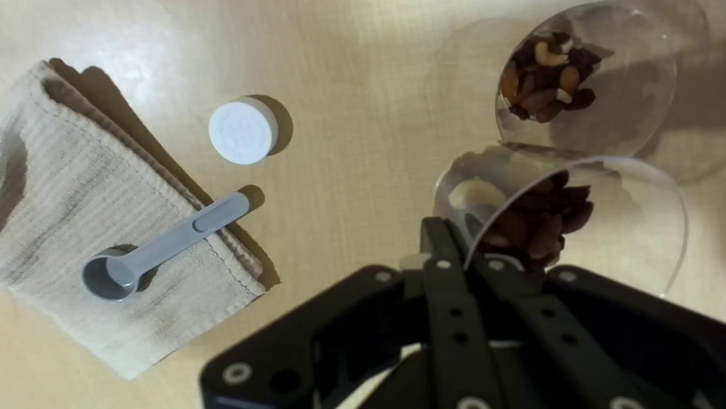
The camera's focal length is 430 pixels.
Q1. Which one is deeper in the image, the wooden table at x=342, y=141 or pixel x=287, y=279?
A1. Pixel x=287, y=279

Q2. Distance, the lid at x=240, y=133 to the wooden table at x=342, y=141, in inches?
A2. About 3 in

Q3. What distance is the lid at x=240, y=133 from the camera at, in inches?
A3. About 12 in

